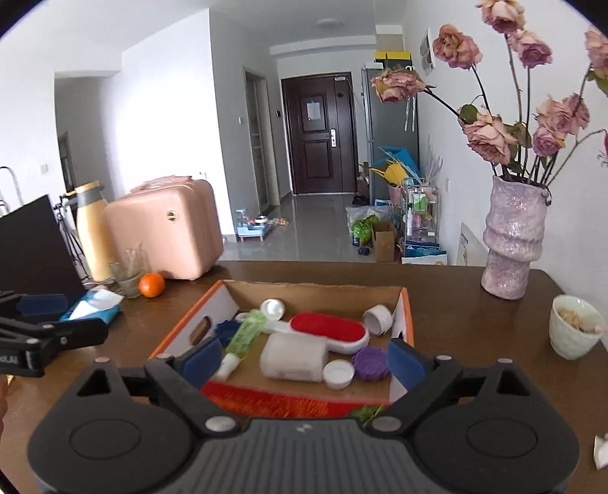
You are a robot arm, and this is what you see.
To protect a centred gripper from the cardboard box at pixel (407,304), on which side should a bumper pad go, left or right?
Answer: right
If a sheet slid horizontally across the camera's lens and covered the green spray bottle at pixel (247,334) before the purple cap at pixel (371,363), which side did it come in from, left or right?
Answer: left
